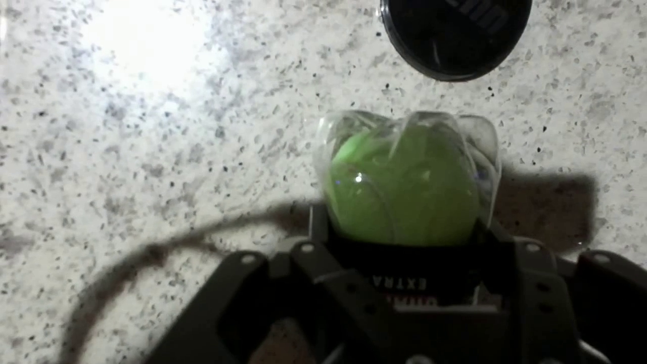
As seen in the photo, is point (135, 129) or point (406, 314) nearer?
point (406, 314)

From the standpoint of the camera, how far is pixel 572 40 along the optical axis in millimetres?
206

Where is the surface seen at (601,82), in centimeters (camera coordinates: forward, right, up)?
(21.2, 15.7, 5.7)

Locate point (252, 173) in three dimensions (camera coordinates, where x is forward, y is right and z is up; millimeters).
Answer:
(191, -38, 5)

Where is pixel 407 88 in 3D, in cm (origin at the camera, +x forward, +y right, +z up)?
(19.6, 4.3, 5.0)

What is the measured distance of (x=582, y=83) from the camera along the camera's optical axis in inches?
8.28

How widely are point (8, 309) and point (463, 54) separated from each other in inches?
10.31

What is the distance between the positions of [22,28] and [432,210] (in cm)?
19.6

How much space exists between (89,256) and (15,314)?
0.153 feet

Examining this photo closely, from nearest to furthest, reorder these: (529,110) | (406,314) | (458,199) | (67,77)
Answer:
(406,314) < (458,199) < (67,77) < (529,110)

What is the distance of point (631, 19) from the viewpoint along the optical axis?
20.9 centimetres

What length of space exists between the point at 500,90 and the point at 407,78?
0.054 meters

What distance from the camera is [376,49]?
191 millimetres

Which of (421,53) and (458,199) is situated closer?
(458,199)

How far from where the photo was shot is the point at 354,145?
0.156 metres

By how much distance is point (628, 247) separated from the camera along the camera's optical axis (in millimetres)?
232

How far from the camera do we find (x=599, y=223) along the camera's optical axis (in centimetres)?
22.6

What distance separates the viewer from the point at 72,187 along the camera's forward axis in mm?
180

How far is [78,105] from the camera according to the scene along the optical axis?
175 mm

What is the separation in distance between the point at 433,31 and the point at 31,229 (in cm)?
22.0

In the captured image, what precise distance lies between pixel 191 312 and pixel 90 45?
14.6 centimetres

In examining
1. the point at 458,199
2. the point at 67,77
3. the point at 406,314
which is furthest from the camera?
the point at 67,77
